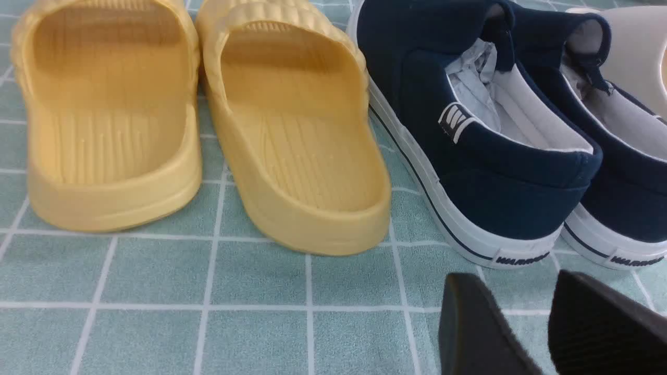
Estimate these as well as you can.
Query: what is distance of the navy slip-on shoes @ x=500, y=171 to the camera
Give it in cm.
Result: 22.2 cm
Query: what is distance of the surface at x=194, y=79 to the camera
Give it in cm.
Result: 27.9 cm
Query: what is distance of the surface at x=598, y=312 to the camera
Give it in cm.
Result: 9.8 cm
